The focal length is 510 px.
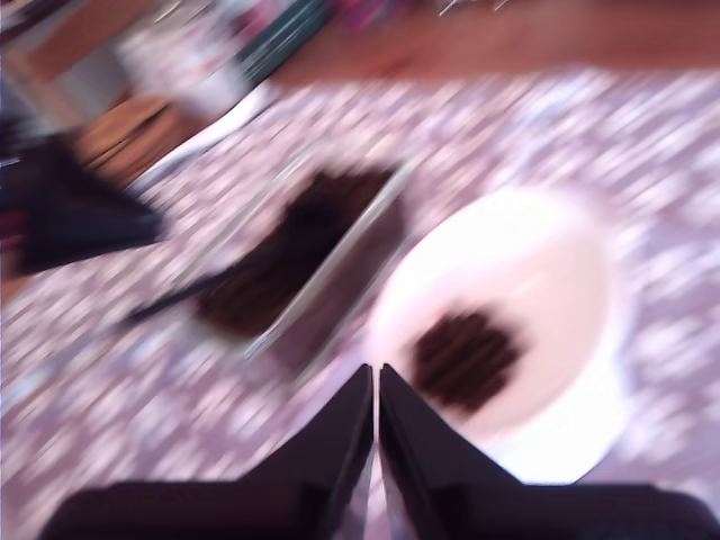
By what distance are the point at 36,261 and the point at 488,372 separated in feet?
0.831

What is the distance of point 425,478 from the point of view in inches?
3.08

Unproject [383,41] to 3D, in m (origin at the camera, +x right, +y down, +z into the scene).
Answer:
(0.020, -0.304, 0.672)

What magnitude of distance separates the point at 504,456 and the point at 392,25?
0.612 m

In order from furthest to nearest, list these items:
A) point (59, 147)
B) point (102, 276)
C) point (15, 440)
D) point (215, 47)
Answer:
1. point (215, 47)
2. point (102, 276)
3. point (15, 440)
4. point (59, 147)

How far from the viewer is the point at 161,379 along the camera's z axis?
39.7 cm

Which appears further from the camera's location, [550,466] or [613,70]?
[613,70]

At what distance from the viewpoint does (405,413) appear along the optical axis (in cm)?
10.1

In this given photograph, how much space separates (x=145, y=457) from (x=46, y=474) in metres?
0.094

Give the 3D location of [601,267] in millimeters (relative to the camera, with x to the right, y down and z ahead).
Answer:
(99, -2, 217)

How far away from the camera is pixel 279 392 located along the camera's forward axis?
0.343 metres

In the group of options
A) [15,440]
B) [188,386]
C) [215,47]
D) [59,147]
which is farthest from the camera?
[215,47]

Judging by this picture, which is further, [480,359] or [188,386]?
[188,386]

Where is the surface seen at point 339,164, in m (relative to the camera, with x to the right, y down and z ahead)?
(-0.024, -0.089, 0.421)

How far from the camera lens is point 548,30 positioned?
523 mm

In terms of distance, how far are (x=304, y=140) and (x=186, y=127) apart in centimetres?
26.6

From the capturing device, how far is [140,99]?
774 millimetres

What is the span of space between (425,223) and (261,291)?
13.8 cm

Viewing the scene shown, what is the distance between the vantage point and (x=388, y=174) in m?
0.376

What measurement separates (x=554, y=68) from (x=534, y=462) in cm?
37.2

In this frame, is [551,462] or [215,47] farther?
[215,47]

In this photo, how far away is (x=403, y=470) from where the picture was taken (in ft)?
0.295

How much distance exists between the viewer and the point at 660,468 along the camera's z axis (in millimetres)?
232
